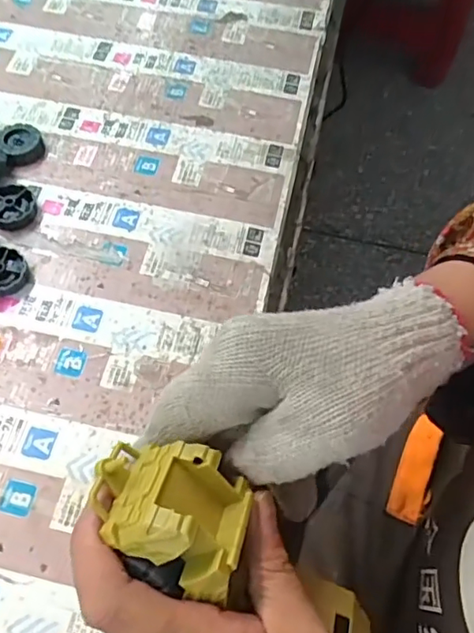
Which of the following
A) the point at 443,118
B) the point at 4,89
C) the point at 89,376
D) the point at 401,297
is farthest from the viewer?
the point at 443,118

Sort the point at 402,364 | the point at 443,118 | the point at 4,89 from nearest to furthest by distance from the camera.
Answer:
the point at 402,364
the point at 4,89
the point at 443,118

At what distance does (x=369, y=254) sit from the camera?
1.26 meters

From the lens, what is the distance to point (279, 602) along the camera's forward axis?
9.43 inches

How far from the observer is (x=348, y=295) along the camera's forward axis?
4.008 ft

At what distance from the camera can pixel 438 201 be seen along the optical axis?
131.3cm

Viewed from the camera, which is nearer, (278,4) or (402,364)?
(402,364)

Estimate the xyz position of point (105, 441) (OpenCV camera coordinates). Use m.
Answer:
(-0.087, 0.083, 0.369)

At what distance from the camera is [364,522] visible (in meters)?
0.40

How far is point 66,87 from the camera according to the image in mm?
521

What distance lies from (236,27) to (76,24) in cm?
15.9

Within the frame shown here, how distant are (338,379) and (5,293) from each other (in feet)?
0.92

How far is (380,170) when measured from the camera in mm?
1314

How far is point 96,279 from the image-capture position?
42.8 centimetres

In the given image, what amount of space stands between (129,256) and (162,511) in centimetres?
25.6

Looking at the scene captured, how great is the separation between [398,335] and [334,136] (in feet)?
3.72

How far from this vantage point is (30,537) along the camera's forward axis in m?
0.34

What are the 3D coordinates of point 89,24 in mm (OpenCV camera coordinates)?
(-148, -292, 556)

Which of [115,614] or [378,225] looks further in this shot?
[378,225]

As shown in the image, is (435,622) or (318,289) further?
(318,289)

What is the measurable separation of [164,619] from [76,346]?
22.6cm

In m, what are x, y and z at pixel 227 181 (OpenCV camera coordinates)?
(-0.008, -0.114, 0.476)

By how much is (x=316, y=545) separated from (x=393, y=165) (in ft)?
3.63
